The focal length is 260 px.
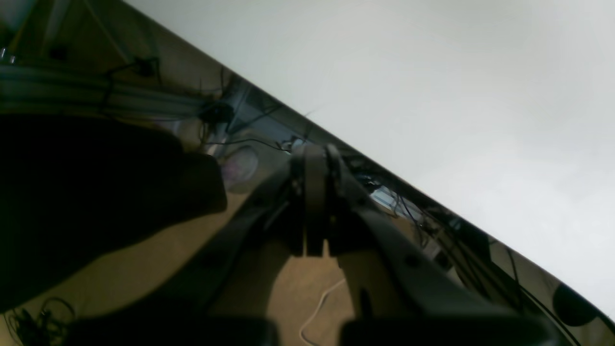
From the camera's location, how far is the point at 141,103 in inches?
20.91

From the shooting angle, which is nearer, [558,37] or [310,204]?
[310,204]

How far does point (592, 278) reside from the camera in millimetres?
168

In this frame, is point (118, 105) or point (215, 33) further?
point (118, 105)

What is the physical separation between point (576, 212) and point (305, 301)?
1.007 meters

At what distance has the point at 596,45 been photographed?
0.496ft

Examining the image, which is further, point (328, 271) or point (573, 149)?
point (328, 271)

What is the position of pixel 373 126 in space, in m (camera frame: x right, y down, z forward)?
(0.042, -0.034, 0.181)

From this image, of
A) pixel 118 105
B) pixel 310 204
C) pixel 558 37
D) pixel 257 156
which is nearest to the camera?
pixel 310 204

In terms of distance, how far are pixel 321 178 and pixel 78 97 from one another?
20.31 inches

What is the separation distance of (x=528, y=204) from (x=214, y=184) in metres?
0.755

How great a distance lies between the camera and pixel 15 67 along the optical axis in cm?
32.5

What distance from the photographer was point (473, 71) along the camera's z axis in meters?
0.166

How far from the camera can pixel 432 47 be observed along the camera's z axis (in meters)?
0.168

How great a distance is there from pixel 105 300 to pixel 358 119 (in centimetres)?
156.4

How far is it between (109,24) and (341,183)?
4.235 feet

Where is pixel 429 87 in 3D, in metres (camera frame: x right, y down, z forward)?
(0.077, -0.058, 0.172)

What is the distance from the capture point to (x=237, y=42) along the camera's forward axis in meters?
0.189

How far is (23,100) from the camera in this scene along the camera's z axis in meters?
0.361

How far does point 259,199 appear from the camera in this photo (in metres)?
0.088

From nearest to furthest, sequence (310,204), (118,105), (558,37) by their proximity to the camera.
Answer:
1. (310,204)
2. (558,37)
3. (118,105)

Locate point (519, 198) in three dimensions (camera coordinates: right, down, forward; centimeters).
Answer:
(13.6, 1.5, 17.0)

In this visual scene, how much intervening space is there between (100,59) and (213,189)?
2.433 feet
